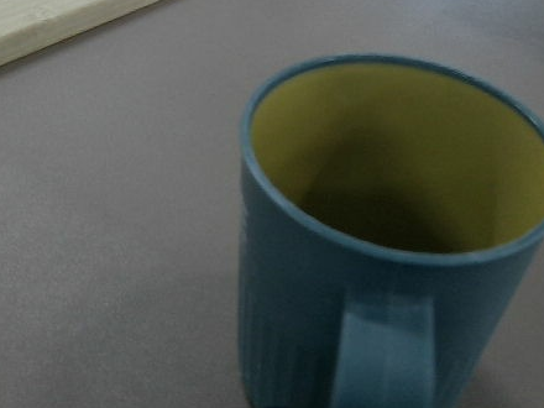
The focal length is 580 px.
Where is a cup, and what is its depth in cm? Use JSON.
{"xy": [404, 189], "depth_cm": 19.6}
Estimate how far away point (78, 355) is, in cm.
19.0
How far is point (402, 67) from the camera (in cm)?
17.6
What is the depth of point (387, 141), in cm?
18.9
